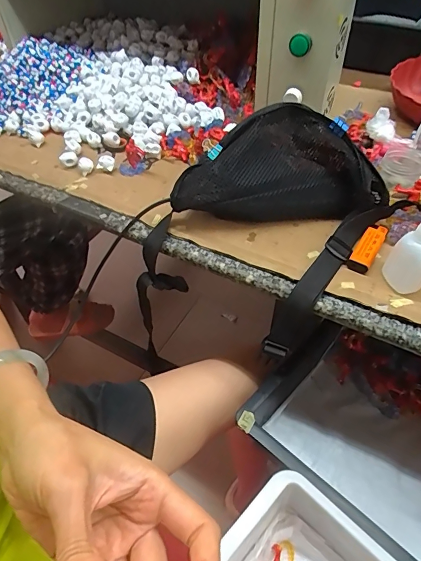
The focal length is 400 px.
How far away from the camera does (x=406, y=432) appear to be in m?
0.58

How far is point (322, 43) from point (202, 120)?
0.697ft

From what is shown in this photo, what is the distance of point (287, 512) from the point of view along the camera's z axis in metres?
0.49

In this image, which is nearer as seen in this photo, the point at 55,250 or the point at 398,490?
the point at 398,490

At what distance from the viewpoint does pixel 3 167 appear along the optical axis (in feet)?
2.10

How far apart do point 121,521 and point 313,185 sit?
407mm

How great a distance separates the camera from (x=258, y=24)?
60.4 centimetres

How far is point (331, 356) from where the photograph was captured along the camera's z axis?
0.65m

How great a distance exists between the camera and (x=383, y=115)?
609 mm

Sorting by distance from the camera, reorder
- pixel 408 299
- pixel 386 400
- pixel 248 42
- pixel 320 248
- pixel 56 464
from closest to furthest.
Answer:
pixel 56 464, pixel 408 299, pixel 320 248, pixel 386 400, pixel 248 42

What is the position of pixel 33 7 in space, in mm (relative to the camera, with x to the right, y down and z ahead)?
(-511, -788, 1158)

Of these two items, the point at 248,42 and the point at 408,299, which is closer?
the point at 408,299

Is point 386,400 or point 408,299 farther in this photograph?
point 386,400

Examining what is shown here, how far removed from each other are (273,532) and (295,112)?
0.51 m

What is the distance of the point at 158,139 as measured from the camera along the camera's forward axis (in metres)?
0.65

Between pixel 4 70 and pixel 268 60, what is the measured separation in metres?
0.51

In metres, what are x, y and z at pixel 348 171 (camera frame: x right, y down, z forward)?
(0.164, -0.130, 0.475)

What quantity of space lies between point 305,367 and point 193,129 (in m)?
0.43

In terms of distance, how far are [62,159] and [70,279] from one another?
1.456ft

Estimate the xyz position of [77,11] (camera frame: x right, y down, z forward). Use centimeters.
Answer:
(-36.9, -74.5, 111.1)

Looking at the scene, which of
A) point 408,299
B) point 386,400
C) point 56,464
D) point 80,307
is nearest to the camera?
point 56,464

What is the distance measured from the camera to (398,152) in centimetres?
55.6

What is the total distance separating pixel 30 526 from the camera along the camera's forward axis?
220 mm
